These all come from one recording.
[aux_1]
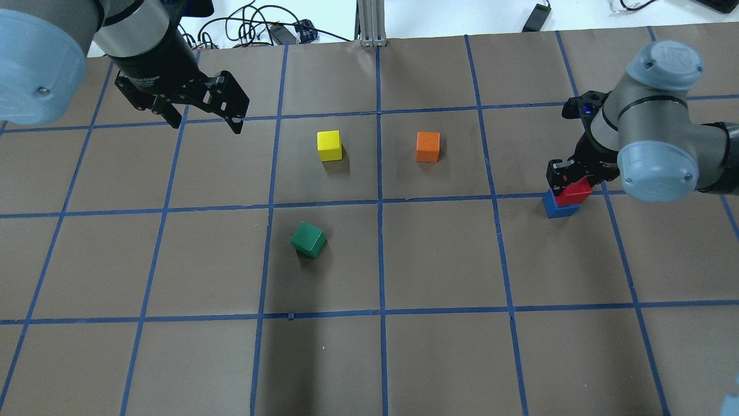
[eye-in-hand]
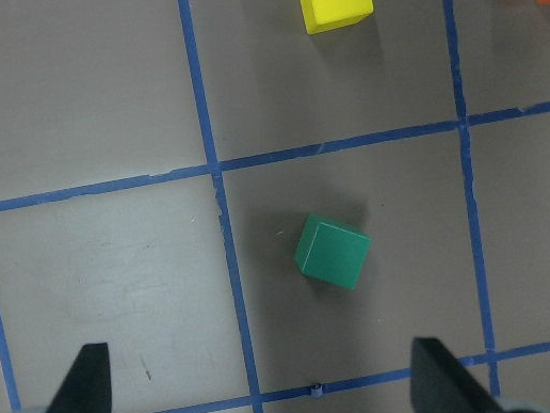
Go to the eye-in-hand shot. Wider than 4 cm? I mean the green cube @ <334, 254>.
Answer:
yes
